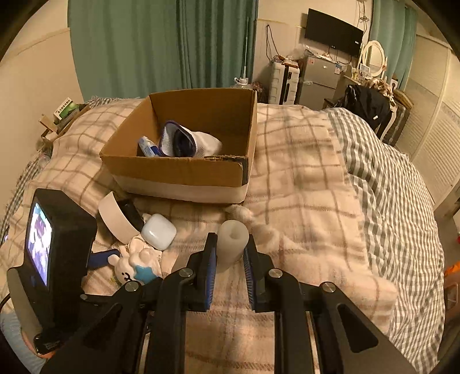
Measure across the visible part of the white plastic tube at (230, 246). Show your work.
Actual size: about 1.7 cm
Edge pixels: (216, 245), (244, 247)
Apparent size = sqrt((244 - 216)^2 + (247 - 245)^2) = 28 px
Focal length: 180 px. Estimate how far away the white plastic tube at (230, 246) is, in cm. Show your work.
Depth = focal length * actual size / apparent size = 180 * 1.7 / 28 = 10.9 cm
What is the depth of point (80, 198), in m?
0.22
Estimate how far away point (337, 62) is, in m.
1.38
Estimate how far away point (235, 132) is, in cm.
36.6
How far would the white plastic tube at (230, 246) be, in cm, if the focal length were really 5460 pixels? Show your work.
Depth = focal length * actual size / apparent size = 5460 * 1.7 / 28 = 331.5 cm
